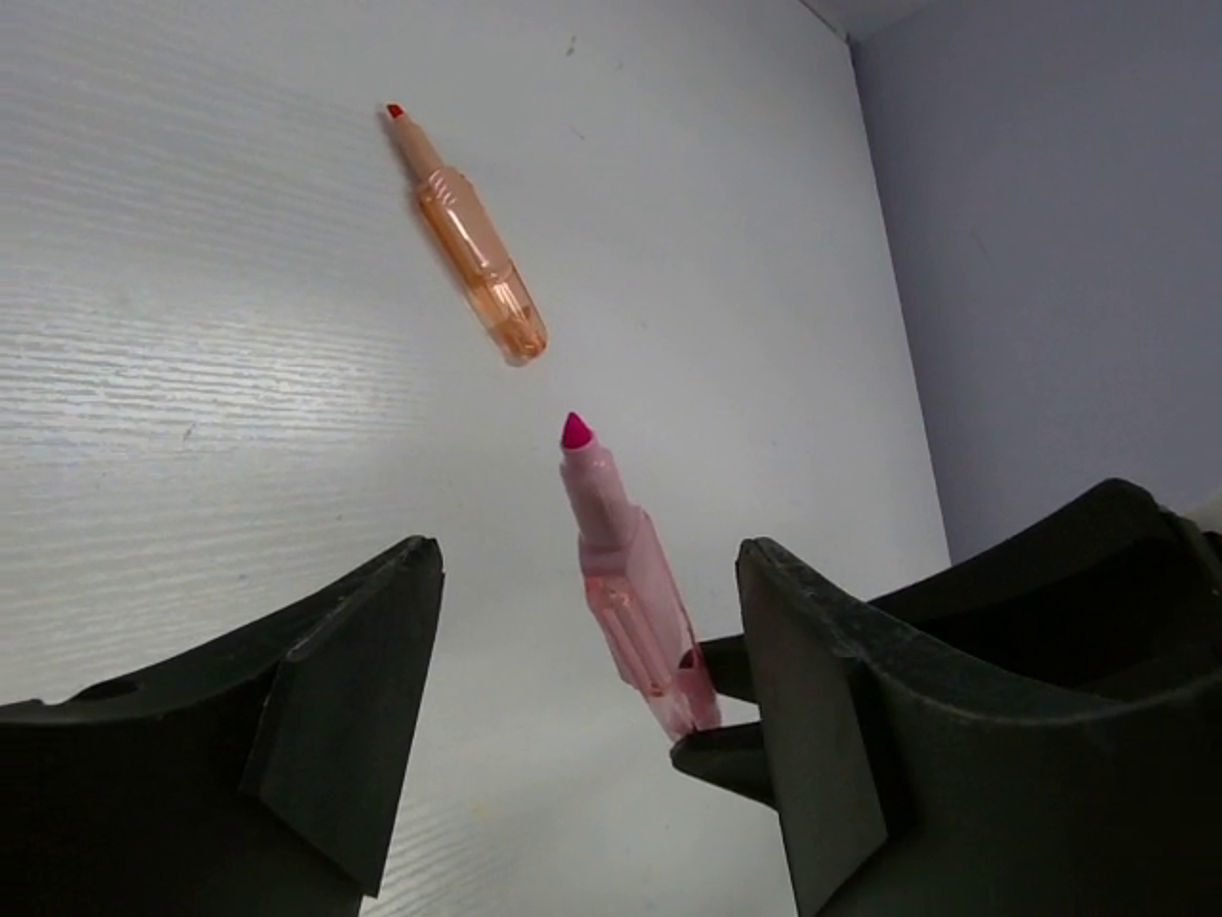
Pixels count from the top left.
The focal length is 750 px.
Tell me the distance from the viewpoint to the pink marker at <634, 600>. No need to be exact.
Approximately 154 millimeters
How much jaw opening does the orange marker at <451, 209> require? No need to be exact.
Approximately 24 millimeters
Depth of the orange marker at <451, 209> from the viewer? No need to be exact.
Approximately 309 millimeters
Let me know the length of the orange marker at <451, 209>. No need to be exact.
Approximately 116 millimeters
